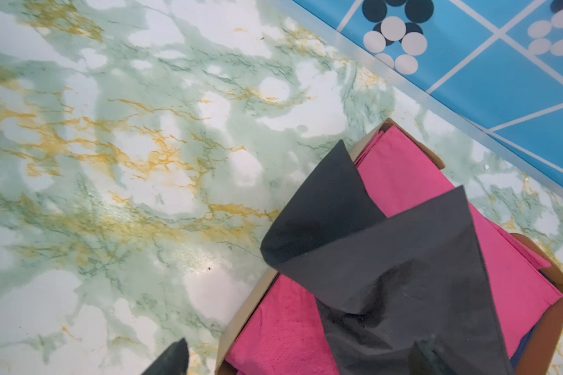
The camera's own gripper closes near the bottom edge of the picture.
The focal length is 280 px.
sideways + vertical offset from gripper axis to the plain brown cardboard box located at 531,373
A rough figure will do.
19 cm to the right; 13 cm down
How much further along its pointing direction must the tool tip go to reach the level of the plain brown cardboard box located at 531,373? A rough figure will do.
8 cm
